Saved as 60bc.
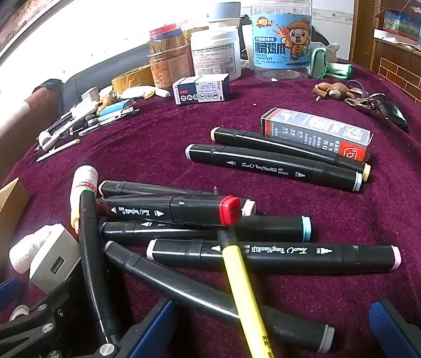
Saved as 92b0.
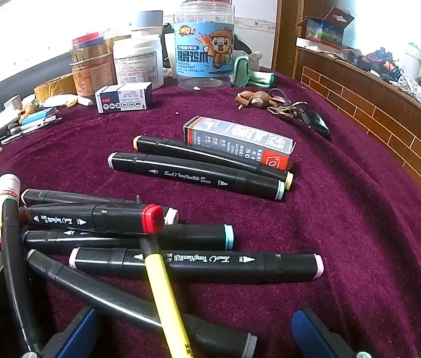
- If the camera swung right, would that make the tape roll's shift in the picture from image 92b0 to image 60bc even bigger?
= no
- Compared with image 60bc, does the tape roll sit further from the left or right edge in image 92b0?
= right
